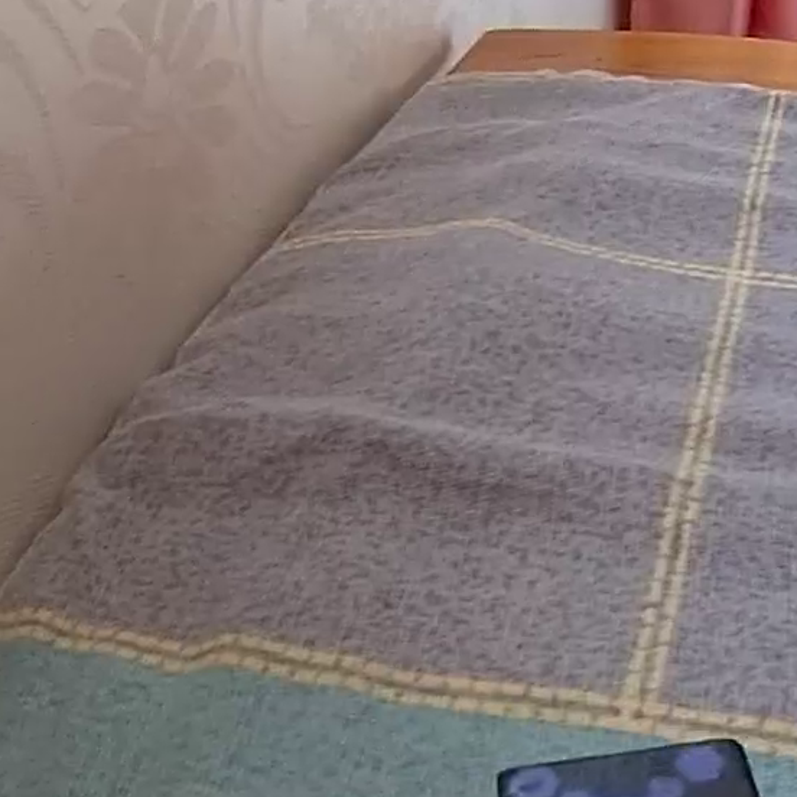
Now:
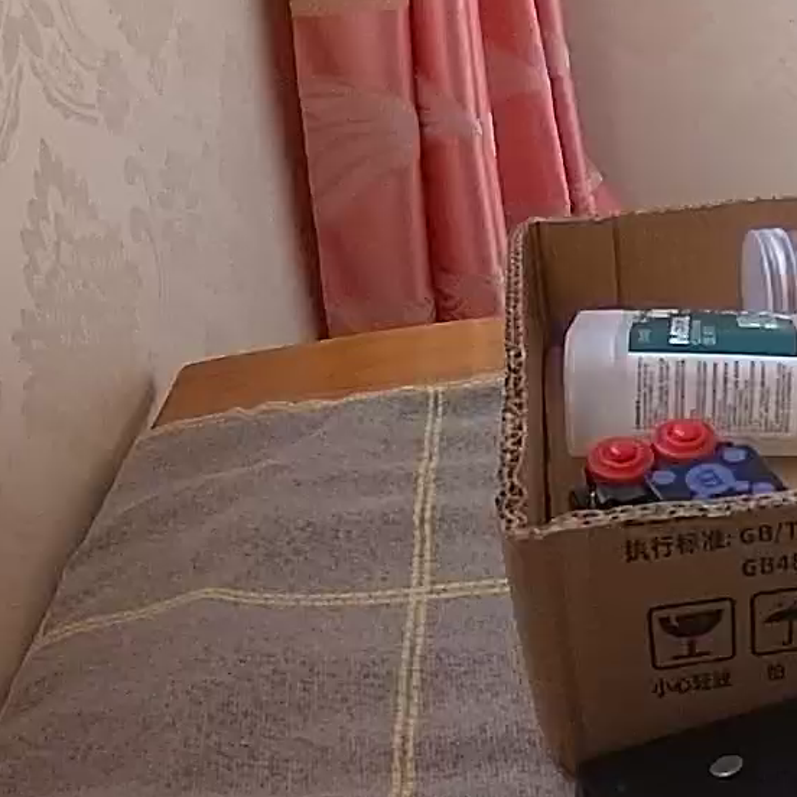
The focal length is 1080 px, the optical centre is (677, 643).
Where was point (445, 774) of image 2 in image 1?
[749, 465]
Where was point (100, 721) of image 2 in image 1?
[333, 328]
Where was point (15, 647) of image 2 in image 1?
[244, 252]
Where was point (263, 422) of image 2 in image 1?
[576, 84]
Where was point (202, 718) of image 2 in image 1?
[461, 344]
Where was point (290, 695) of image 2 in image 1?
[573, 341]
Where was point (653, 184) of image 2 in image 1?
out of view
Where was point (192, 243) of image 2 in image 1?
out of view
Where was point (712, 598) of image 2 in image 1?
out of view
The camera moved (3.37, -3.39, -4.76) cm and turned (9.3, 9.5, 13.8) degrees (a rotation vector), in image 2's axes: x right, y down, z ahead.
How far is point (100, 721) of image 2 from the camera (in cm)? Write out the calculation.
In image 1: (333, 328)
Lens distortion: too large to triangulate
Estimated depth ≈ 28.6 cm
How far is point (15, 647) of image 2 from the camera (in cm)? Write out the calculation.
In image 1: (244, 252)
Lens distortion: too large to triangulate
Estimated depth ≈ 33.0 cm
